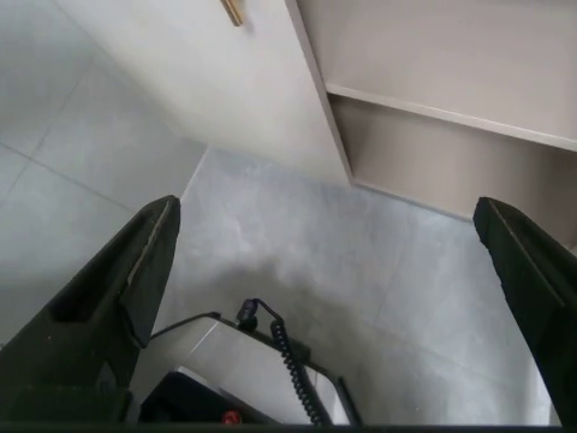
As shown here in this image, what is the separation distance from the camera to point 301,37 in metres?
0.42

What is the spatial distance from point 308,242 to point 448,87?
0.50 m

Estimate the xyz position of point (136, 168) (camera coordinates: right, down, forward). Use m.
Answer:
(-0.327, -0.103, 0.861)

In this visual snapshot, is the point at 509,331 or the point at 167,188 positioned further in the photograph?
the point at 167,188

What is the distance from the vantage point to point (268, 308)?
859 mm

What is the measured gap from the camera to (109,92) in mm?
736

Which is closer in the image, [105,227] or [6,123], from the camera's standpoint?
[6,123]

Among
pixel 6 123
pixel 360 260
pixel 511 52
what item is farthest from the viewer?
pixel 360 260

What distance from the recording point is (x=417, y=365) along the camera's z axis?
0.74 metres

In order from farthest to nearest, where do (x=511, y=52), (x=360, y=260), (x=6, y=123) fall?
(x=360, y=260) → (x=6, y=123) → (x=511, y=52)

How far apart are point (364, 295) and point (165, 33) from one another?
594 mm

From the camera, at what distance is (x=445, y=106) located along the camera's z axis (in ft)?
1.49

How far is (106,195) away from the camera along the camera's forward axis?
82.5cm

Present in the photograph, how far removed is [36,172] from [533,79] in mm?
759

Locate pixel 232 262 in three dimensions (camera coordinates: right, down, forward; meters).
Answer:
(-0.129, 0.108, 0.926)

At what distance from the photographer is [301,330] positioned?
83.2 centimetres

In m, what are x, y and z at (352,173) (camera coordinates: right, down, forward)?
(0.128, -0.084, 0.776)

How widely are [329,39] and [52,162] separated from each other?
522 millimetres

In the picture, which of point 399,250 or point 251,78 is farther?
point 399,250

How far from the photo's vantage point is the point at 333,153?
655mm

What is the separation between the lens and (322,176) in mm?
793

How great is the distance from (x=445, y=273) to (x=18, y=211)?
0.79 metres

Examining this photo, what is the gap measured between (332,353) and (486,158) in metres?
0.48
